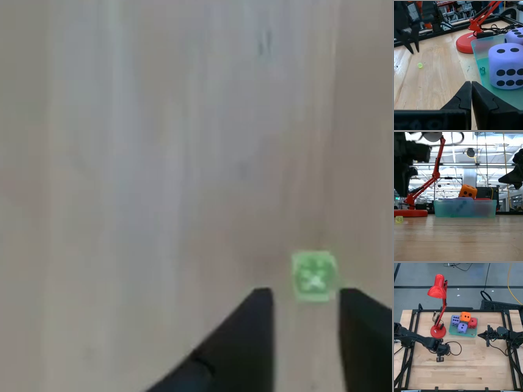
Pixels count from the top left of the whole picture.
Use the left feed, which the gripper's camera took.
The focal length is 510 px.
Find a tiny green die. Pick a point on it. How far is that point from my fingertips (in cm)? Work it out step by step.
Where the fingertips would meet: pixel (305, 306), depth ≈ 11.0 cm
Tiny green die: pixel (313, 274), depth ≈ 16.8 cm
Forward = object depth − fingertip depth = 16.8 − 11.0 = 5.8 cm
Right of the fingertips ≈ 0.8 cm
Down from the fingertips ≈ 0.0 cm
Straight-line distance = √(forward² + right² + down²) = √(5.8² + 0.8² + 0.0²) = 5.9 cm
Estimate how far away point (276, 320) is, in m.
0.170
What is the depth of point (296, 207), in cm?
16.5
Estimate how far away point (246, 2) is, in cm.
15.7
